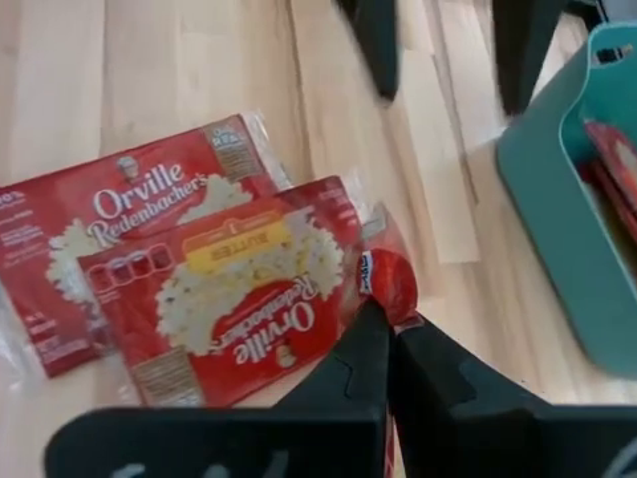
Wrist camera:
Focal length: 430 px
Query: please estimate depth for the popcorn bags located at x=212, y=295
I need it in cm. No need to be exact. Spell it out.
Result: Twenty-five centimetres.
